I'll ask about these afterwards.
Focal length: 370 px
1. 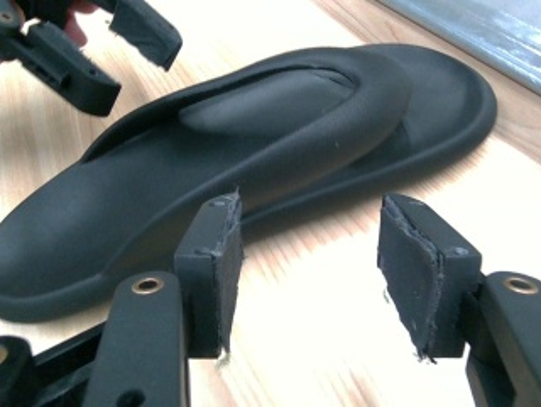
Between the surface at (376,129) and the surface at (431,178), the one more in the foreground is the surface at (376,129).
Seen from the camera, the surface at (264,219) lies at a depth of 17.1 cm.
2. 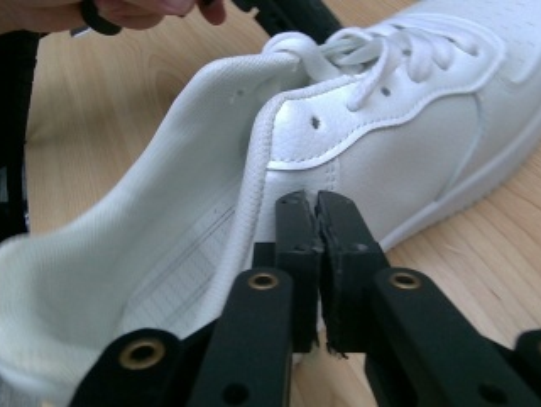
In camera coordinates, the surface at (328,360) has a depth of 15.7 cm.
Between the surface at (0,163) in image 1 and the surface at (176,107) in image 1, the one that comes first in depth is the surface at (176,107) in image 1.
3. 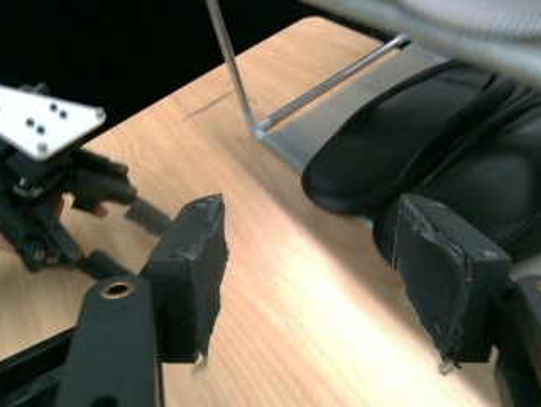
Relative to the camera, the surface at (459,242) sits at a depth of 7.4 cm.
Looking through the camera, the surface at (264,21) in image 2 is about 16.8 cm away.
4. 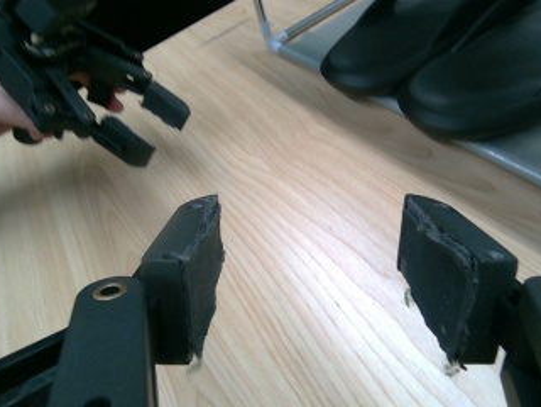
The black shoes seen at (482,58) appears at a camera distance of 26.1 cm.
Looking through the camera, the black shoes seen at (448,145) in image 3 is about 31.2 cm away.
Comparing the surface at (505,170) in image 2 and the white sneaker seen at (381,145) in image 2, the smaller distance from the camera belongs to the white sneaker seen at (381,145) in image 2.
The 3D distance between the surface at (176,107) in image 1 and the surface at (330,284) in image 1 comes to 13.0 cm.
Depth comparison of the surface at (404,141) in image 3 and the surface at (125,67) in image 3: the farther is the surface at (125,67) in image 3.
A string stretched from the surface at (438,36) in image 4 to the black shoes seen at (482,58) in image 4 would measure 4.2 cm.
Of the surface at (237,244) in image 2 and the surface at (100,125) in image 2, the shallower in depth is the surface at (237,244) in image 2.
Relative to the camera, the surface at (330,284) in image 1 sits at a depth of 17.2 cm.
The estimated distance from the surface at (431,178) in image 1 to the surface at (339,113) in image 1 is 7.3 cm.
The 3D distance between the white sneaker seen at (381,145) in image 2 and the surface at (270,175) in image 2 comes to 4.6 cm.
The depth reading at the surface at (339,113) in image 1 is 15.3 cm.
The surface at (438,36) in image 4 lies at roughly 28.5 cm from the camera.
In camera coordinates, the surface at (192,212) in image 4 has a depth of 9.1 cm.
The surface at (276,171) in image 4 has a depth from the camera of 30.0 cm.
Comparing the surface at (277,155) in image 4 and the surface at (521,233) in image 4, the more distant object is the surface at (277,155) in image 4.
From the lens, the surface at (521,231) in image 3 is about 25.1 cm away.
